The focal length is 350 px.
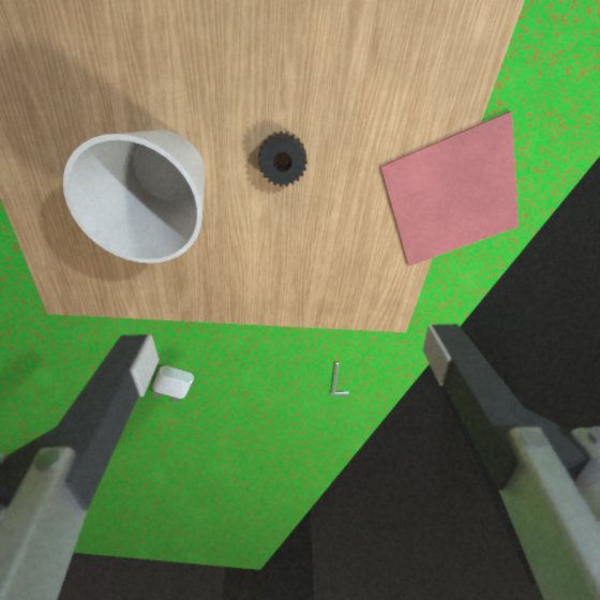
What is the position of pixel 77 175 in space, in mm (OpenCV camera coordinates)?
(-132, -74, 210)

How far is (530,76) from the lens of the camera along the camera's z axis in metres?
0.250

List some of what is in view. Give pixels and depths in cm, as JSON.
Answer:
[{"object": "gear", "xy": [280, 170], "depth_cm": 26.7}, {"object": "tile", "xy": [454, 190], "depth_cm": 29.2}, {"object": "cup", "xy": [137, 193], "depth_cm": 27.3}, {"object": "plug", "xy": [173, 383], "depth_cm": 39.9}, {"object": "hex key", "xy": [334, 383], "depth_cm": 42.5}]

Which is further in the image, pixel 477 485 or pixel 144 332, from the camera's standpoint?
pixel 477 485

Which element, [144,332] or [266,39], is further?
[144,332]

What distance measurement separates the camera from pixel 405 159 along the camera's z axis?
27.6 centimetres

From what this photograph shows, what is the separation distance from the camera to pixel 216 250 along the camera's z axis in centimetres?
32.0

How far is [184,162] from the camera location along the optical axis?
21.3 cm

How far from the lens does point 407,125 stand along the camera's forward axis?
0.265 metres

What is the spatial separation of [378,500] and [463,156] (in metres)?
2.083

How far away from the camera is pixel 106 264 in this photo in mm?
325

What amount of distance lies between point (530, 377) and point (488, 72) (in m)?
1.451

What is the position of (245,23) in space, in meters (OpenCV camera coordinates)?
(-0.035, -0.177, 0.226)

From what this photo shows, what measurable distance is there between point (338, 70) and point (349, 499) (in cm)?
210.4

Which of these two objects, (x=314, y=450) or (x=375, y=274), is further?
(x=314, y=450)

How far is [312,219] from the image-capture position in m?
0.306

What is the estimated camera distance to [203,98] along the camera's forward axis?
25.0 centimetres

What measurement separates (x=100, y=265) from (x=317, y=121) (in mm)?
229
